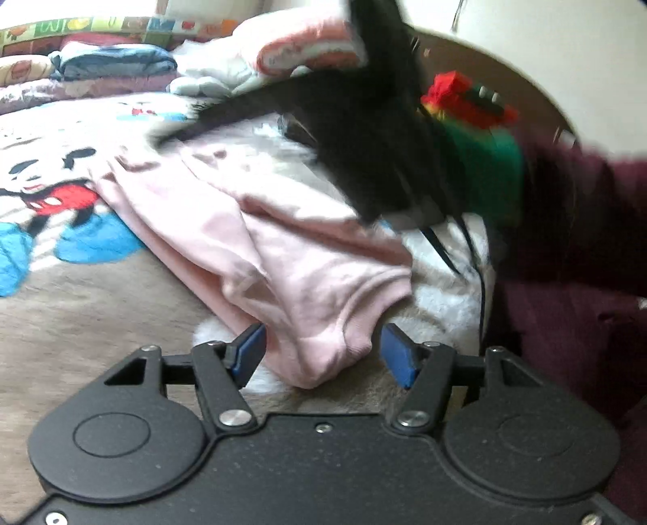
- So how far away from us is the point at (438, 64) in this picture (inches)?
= 41.6
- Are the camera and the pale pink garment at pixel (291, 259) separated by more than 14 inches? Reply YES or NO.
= NO
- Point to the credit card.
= not in view
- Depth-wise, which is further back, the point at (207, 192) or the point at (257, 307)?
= point at (207, 192)
